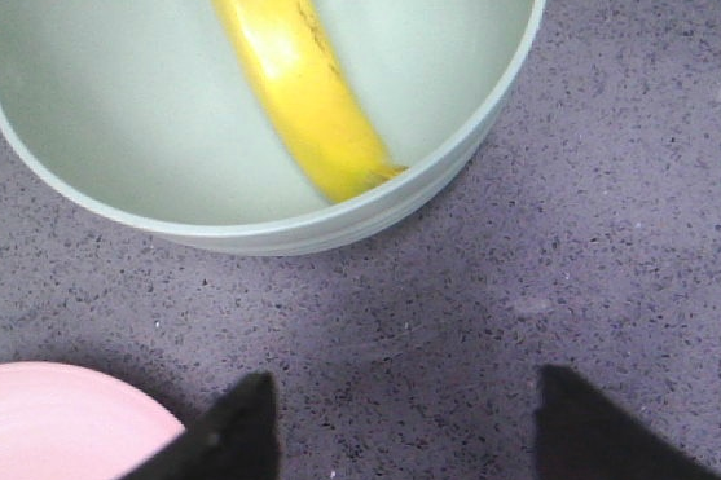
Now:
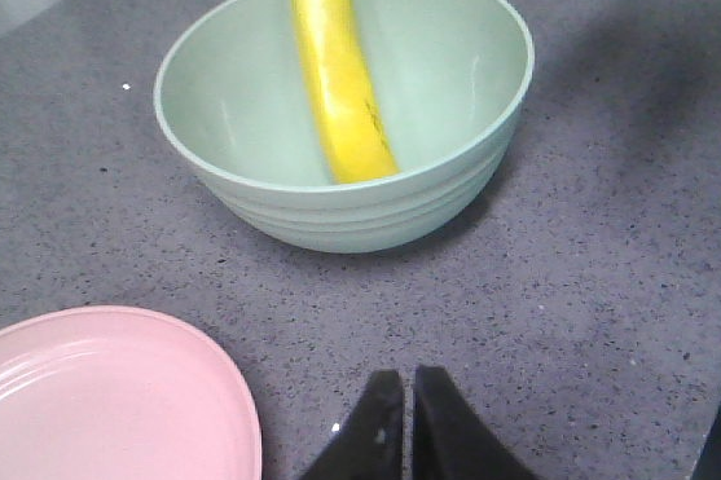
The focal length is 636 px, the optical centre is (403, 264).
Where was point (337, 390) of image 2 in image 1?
[326, 422]
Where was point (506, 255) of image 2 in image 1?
[514, 203]
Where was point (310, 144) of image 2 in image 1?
[230, 62]
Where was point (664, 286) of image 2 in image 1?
[718, 228]
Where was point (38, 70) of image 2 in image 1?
out of view
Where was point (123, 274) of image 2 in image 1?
[20, 285]
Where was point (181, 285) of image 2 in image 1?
[100, 293]
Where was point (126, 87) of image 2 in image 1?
out of view
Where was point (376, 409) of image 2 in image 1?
on the gripper
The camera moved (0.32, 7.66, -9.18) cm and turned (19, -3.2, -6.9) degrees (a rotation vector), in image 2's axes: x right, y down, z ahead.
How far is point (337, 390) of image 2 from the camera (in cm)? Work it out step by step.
Same point in image 1: (326, 422)
Lens distortion: small
With the camera's turn undone = (326, 422) rotated by (-19, 3.2, 6.9) degrees = (318, 663)
Parallax in y = 663 - 390 = 273 px
Pixels from centre = 663 - 264 = 399 px
Depth = (focal length * move down - pixels from centre * move ahead) / parallax = (636 * 7.66 - 399 * (-9.18)) / 273 = (4871.76 - (-3662.82)) / 273 = 8534.58 / 273 = 31.3 cm
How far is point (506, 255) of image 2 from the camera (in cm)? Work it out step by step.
Same point in image 1: (514, 203)
Lens distortion: small
With the camera's turn undone = (514, 203) rotated by (-19, 3.2, 6.9) degrees = (549, 434)
Parallax in y = 434 - 255 = 179 px
Pixels from centre = 434 - 264 = 170 px
Depth = (focal length * move down - pixels from centre * move ahead) / parallax = (636 * 7.66 - 170 * (-9.18)) / 179 = (4871.76 - (-1560.6)) / 179 = 6432.36 / 179 = 35.9 cm
